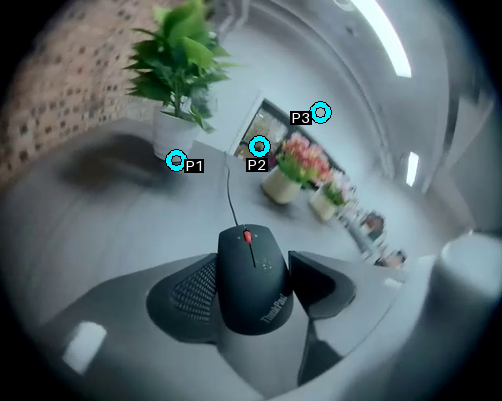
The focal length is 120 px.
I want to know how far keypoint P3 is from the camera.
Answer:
1.87 meters
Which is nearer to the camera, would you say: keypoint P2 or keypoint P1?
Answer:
keypoint P1
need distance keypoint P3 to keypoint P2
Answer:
1.45 meters
